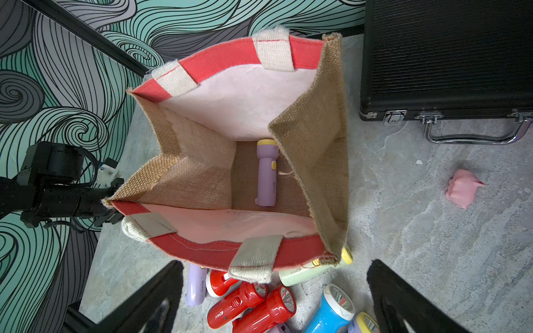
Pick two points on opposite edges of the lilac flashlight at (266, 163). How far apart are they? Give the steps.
Real size ≈ 12.5 cm
Edge pixels: (265, 206), (267, 139)
Apparent size = √((267 - 265)² + (206 - 139)²) = 67 px
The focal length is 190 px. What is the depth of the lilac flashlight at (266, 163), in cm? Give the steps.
Depth = focal length × real size / apparent size = 190 × 12.5 / 67 = 35.4 cm
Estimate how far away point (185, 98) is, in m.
0.254
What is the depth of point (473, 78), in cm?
25.2
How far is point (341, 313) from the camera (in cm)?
26.3
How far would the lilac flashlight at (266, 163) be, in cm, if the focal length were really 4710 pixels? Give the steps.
Depth = focal length × real size / apparent size = 4710 × 12.5 / 67 = 878.7 cm
